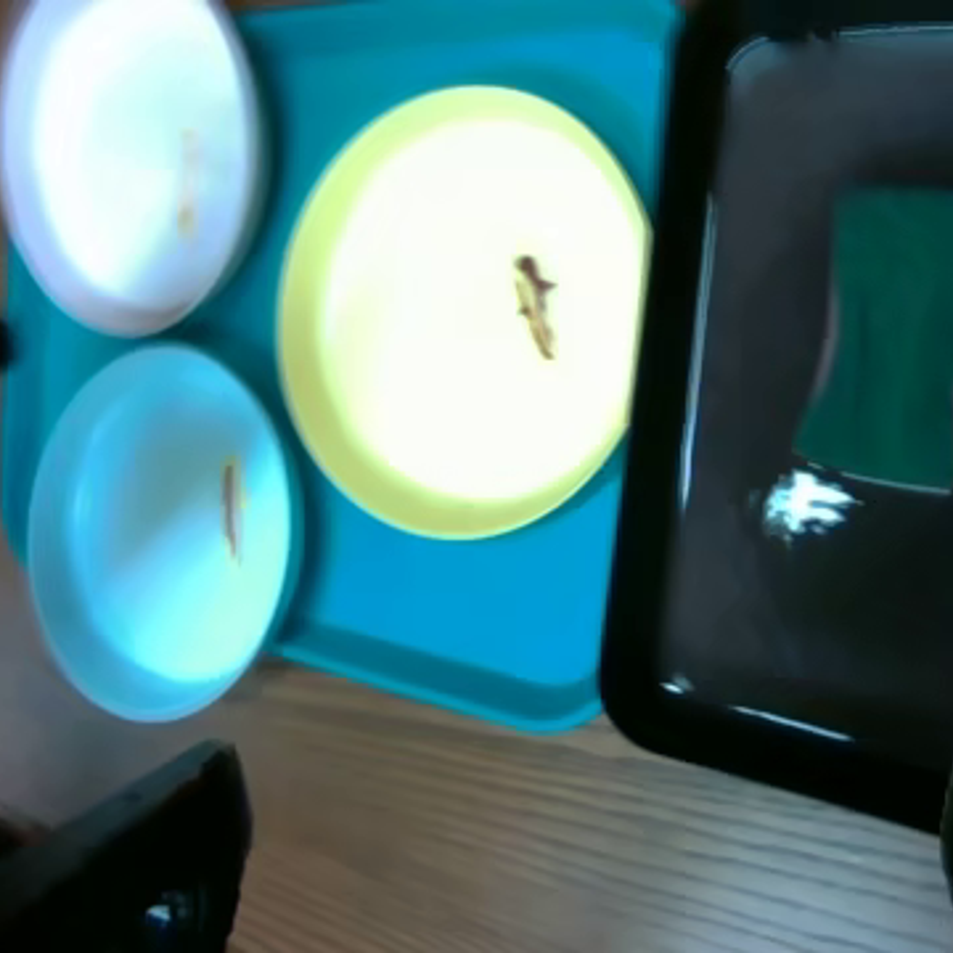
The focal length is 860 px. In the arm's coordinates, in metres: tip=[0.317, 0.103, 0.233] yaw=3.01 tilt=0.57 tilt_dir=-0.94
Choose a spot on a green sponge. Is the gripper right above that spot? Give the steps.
Green sponge: pixel (922, 247)
Going straight down, the gripper lands at: (860, 554)
Error right in the image ≈ 0.021 m
Error up in the image ≈ 0.103 m
Image right, in the arm's axes = (cos(yaw), sin(yaw)) = (cos(3.01), sin(3.01)) = (-0.991, 0.131)
Image up, in the arm's axes = (-sin(yaw), cos(yaw)) = (-0.131, -0.991)
Move = error right × image right + error up × image up = 0.021 × (-0.991, 0.131) + 0.103 × (-0.131, -0.991) = (-0.034, -0.099) m
New position = tip + move = (0.317, 0.103) + (-0.034, -0.099) = (0.283, 0.004) m
Distance to move = √((-0.034)² + (-0.099)²) = 0.105 m
Lined up (within 0.02 m)? 0.105 ≥ 0.02, so no
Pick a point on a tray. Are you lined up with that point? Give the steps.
Tray: pixel (456, 623)
Going straight down, the gripper lands at: (860, 554)
Error right in the image ≈ -0.173 m
Error up in the image ≈ -0.040 m
Image right, in the arm's axes = (cos(yaw), sin(yaw)) = (cos(3.01), sin(3.01)) = (-0.991, 0.131)
Image up, in the arm's axes = (-sin(yaw), cos(yaw)) = (-0.131, -0.991)
Move = error right × image right + error up × image up = -0.173 × (-0.991, 0.131) + (-0.040) × (-0.131, -0.991) = (0.177, 0.017) m
New position = tip + move = (0.317, 0.103) + (0.177, 0.017) = (0.494, 0.120) m
Distance to move = √(0.177² + 0.017²) = 0.178 m
Lined up (within 0.02 m)? 0.178 ≥ 0.02, so no
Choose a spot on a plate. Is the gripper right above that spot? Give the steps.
Plate: pixel (461, 266)
Going straight down, the gripper lands at: (860, 554)
Error right in the image ≈ -0.168 m
Error up in the image ≈ 0.117 m
Image right, in the arm's axes = (cos(yaw), sin(yaw)) = (cos(3.01), sin(3.01)) = (-0.991, 0.131)
Image up, in the arm's axes = (-sin(yaw), cos(yaw)) = (-0.131, -0.991)
Move = error right × image right + error up × image up = -0.168 × (-0.991, 0.131) + 0.117 × (-0.131, -0.991) = (0.151, -0.138) m
New position = tip + move = (0.317, 0.103) + (0.151, -0.138) = (0.468, -0.035) m
Distance to move = √(0.151² + (-0.138)²) = 0.205 m
Lined up (within 0.02 m)? 0.205 ≥ 0.02, so no
